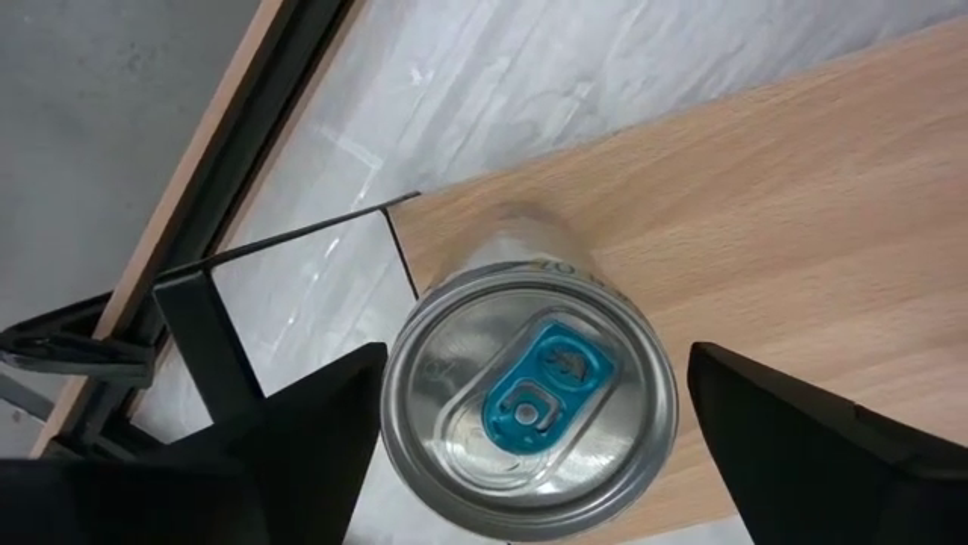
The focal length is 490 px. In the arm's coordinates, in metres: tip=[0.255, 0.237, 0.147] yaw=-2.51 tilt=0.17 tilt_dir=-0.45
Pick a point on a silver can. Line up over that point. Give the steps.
Silver can: pixel (530, 409)
Going straight down, the gripper lands at: (533, 362)
Gap right in the picture ≈ -0.001 m
Gap up in the picture ≈ 0.003 m
Picture right, in the arm's axes = (cos(yaw), sin(yaw)) = (cos(-2.51), sin(-2.51)) = (-0.807, -0.590)
Picture up, in the arm's axes = (-sin(yaw), cos(yaw)) = (0.590, -0.807)
Move = gap right · picture right + gap up · picture up = -0.001 · (-0.807, -0.590) + 0.003 · (0.590, -0.807) = (0.003, -0.002) m
New position = tip + move = (0.255, 0.237) + (0.003, -0.002) = (0.258, 0.235) m
Length of the move = √(0.003² + (-0.002)²) = 0.004 m
Already lined up (within 0.02 m)? 0.004 < 0.02, so yes
